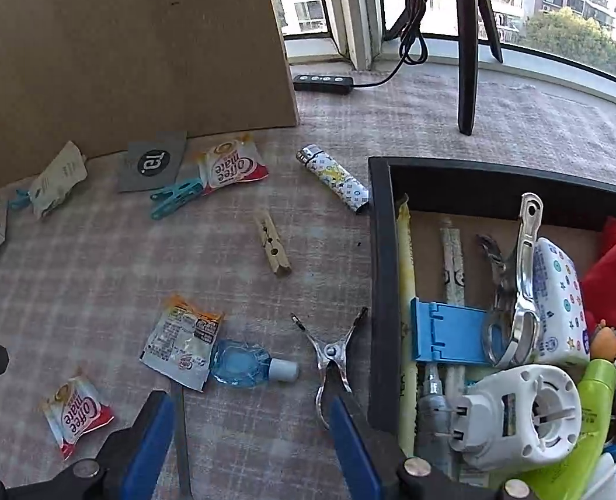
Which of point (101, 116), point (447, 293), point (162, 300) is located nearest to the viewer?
point (447, 293)

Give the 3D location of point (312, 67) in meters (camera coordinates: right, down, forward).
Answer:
(0.013, -0.221, 0.398)

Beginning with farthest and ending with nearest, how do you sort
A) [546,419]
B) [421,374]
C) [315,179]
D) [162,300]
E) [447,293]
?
[315,179] > [162,300] > [447,293] > [421,374] > [546,419]

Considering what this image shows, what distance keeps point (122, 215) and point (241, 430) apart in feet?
0.767

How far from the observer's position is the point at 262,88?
0.314 m

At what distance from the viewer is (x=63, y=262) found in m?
0.300

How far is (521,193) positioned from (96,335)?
0.349 meters

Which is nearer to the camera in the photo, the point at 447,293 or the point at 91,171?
the point at 447,293

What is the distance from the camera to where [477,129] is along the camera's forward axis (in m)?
0.317

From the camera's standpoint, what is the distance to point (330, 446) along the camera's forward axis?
0.192 metres

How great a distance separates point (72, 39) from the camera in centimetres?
26.3

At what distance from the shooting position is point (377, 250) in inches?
7.77

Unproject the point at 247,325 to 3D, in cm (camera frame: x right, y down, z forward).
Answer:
(-4.1, 5.2, 24.1)

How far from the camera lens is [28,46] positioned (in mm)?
258

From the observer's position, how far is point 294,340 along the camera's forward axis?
23.1 cm

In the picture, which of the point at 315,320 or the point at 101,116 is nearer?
the point at 315,320

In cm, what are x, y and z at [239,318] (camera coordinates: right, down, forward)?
(-4.8, 4.8, 24.4)

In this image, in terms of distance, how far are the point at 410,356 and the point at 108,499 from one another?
16.9cm

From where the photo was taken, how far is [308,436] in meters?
0.197

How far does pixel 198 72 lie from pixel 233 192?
127 millimetres

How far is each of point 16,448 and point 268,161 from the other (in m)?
0.354

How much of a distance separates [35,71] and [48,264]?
0.751 feet
